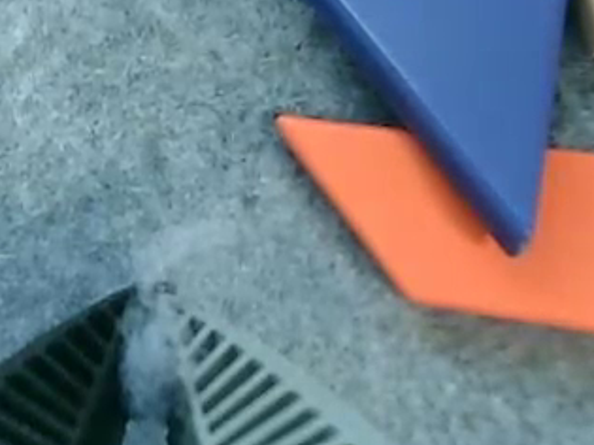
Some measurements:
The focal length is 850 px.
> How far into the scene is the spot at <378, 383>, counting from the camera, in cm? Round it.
14
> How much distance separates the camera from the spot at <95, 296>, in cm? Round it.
14
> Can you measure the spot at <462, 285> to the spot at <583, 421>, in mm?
27
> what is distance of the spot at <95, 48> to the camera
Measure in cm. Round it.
14
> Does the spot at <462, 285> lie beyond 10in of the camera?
No.
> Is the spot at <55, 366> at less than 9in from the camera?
Yes.
